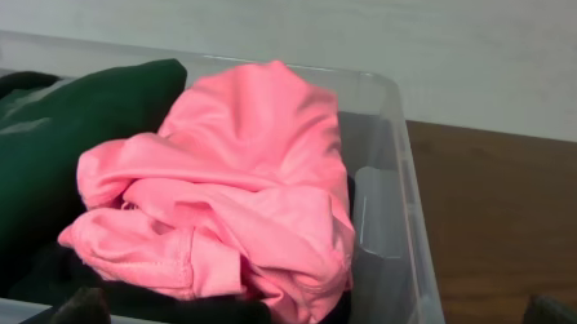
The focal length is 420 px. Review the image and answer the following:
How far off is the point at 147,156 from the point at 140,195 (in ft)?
0.077

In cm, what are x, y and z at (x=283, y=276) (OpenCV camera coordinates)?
(-0.2, 4.2, 15.1)

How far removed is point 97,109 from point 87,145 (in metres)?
0.028

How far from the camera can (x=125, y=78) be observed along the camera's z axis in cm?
26.2

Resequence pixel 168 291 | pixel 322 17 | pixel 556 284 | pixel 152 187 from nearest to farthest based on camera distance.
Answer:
pixel 168 291 → pixel 152 187 → pixel 556 284 → pixel 322 17

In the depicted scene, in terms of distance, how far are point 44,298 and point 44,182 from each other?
2.30 inches

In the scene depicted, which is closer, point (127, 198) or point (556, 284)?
point (127, 198)

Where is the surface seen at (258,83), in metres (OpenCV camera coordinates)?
(-0.019, -0.051, 0.273)

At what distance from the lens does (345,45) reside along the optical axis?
1.819 feet

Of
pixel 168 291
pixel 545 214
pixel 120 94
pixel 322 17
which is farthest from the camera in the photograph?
pixel 322 17

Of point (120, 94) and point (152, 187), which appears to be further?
point (120, 94)

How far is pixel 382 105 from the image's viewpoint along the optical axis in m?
0.346

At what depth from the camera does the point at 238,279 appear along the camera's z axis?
0.465 feet

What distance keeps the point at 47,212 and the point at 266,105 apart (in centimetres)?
13.1

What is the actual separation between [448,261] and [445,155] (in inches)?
7.89

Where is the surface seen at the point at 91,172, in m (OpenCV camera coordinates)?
(-0.090, 0.005, 0.197)

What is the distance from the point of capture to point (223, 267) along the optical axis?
0.472ft

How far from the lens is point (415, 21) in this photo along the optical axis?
0.527m

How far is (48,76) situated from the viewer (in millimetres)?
325

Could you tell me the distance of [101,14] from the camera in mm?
590

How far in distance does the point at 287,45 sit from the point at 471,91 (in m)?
0.258

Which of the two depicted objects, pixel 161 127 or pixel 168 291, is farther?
pixel 161 127

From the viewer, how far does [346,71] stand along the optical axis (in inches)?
13.61
